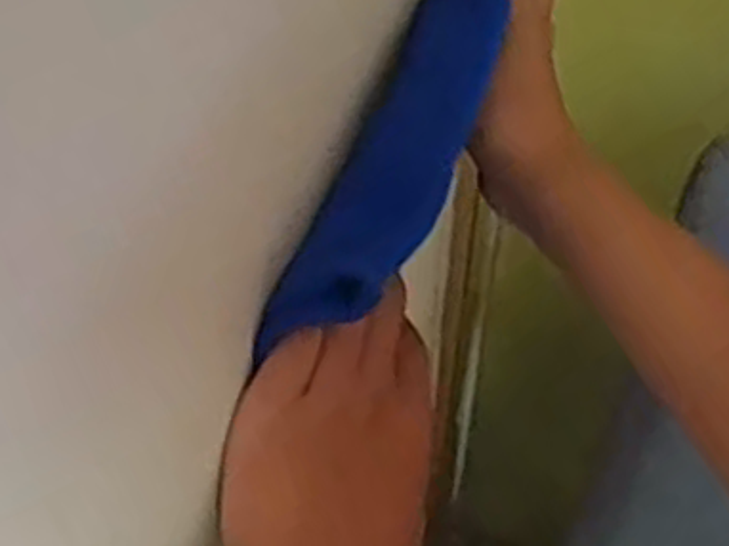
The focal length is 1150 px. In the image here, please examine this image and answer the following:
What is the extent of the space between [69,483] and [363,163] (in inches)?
13.23

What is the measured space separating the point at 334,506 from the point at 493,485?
94.8 cm

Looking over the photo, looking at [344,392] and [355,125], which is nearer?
[344,392]

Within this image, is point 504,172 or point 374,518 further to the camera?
point 504,172

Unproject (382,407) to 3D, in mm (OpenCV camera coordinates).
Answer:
(7, 49, 418)

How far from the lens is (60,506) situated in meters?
0.682

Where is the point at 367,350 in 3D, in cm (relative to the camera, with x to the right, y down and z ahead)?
(0.1, 2.8, 42.4)

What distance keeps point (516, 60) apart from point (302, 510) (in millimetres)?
224

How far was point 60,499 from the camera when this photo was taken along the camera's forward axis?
2.249 ft

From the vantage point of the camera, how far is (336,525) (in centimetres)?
39.1

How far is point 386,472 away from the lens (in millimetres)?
405

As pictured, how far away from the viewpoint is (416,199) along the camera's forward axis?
466 millimetres

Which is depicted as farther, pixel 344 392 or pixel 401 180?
pixel 401 180

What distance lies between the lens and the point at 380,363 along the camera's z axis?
1.404 feet

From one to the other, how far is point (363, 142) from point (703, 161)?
0.321 metres

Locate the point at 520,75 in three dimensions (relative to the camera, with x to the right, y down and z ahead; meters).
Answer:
(0.068, -0.087, 0.499)

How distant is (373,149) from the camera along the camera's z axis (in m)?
0.472

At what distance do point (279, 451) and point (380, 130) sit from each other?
151 millimetres

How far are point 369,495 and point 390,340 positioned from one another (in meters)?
0.064

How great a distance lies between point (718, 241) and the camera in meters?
0.693

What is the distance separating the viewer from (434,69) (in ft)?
1.624
